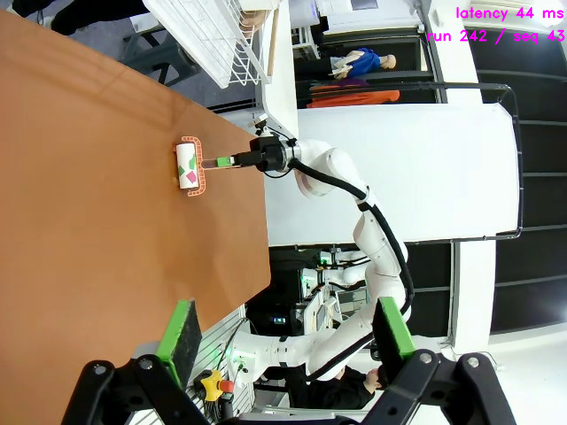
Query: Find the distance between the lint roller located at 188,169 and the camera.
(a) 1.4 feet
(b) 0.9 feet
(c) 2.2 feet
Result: (c) 2.2 feet
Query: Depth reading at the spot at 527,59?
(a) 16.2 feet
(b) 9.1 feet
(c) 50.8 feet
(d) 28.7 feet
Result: (b) 9.1 feet
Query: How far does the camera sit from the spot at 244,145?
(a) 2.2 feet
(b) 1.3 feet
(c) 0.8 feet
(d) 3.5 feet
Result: (d) 3.5 feet
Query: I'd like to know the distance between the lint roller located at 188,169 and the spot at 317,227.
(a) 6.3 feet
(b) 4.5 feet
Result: (b) 4.5 feet
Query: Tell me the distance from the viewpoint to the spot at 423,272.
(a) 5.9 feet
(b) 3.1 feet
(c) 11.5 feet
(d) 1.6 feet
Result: (c) 11.5 feet
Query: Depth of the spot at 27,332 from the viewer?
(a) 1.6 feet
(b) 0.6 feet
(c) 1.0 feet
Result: (c) 1.0 feet
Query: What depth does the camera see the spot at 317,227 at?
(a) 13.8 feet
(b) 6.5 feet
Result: (b) 6.5 feet
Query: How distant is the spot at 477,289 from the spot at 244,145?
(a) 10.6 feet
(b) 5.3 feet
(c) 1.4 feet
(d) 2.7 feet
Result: (a) 10.6 feet
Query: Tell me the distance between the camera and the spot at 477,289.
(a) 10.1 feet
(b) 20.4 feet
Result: (a) 10.1 feet
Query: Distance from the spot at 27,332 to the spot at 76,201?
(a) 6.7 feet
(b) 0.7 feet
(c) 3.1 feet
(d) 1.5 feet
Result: (b) 0.7 feet
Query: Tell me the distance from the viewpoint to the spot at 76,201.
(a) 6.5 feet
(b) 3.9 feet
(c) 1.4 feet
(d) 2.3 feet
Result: (c) 1.4 feet
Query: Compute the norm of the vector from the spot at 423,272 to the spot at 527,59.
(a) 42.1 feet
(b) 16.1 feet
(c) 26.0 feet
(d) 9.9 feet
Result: (d) 9.9 feet
